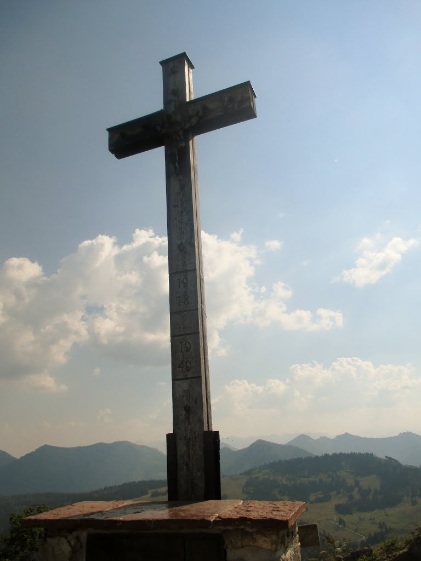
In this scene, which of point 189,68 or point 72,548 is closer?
point 72,548

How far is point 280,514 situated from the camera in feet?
10.2

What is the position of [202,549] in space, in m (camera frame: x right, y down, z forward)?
(-0.06, 1.98, 3.10)

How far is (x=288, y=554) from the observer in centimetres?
327

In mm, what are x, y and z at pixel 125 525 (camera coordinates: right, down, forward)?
(-638, 1833, 3162)

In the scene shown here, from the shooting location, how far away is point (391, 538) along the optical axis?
49.4 feet

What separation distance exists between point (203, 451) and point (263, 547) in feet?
4.17

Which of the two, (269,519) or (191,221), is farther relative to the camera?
(191,221)

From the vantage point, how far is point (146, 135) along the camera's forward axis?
5.82m

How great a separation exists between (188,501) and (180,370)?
1249 mm

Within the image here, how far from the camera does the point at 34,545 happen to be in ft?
67.8

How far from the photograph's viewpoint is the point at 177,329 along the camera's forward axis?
4672mm

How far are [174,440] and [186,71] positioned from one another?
4810mm

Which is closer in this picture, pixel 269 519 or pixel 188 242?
pixel 269 519

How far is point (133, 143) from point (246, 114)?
1638 millimetres

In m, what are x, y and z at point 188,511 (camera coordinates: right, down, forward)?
(-0.17, 1.79, 3.27)

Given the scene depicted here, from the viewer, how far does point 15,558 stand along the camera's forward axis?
2034cm

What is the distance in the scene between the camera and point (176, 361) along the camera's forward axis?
4566mm

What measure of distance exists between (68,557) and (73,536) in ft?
0.54

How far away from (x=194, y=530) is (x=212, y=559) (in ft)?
0.74

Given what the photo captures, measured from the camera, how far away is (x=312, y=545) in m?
3.97

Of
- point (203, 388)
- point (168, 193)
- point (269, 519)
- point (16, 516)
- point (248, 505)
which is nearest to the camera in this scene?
point (269, 519)

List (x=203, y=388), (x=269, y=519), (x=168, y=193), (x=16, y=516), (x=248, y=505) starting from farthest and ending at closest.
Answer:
(x=16, y=516) > (x=168, y=193) > (x=203, y=388) > (x=248, y=505) > (x=269, y=519)
